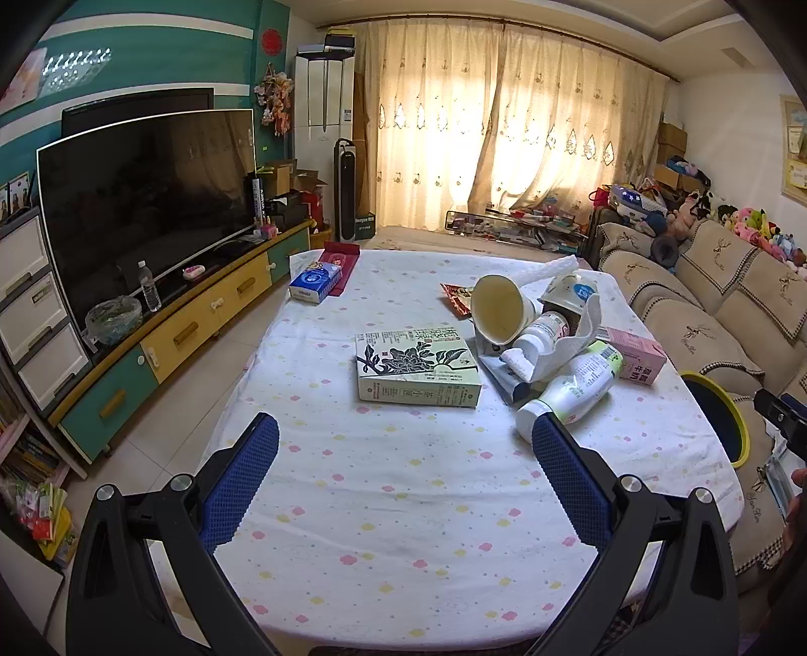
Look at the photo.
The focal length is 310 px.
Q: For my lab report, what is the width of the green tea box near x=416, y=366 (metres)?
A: 0.128 m.
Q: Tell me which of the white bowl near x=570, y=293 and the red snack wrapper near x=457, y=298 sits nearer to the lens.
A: The white bowl.
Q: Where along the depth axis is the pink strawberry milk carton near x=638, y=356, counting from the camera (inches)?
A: 12.9 in.
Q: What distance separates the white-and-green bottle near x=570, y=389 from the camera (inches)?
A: 10.7 in.
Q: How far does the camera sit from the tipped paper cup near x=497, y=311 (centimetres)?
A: 36.0 cm.
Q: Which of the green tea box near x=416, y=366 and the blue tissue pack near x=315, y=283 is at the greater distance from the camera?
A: The blue tissue pack.
